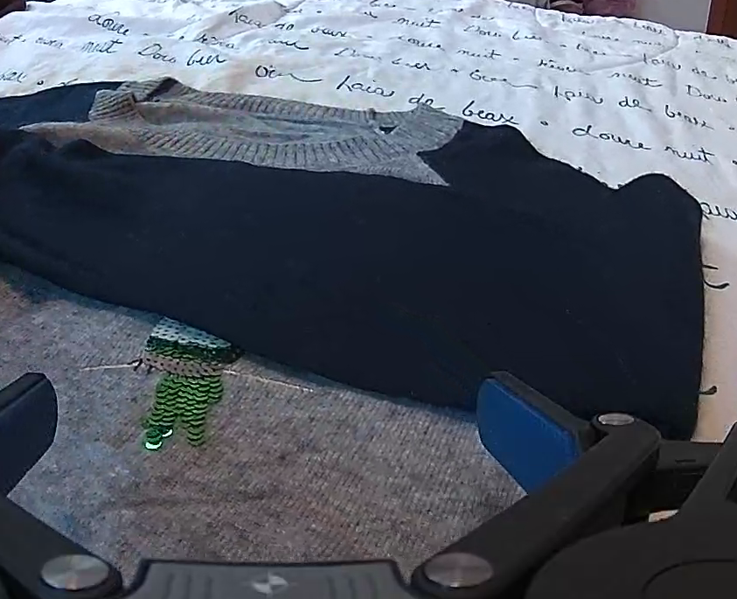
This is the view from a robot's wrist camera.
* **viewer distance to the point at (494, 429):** 129 mm
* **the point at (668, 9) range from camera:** 2128 mm
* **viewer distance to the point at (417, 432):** 187 mm
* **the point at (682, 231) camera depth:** 244 mm
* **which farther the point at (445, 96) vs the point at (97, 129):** the point at (445, 96)
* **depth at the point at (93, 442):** 175 mm
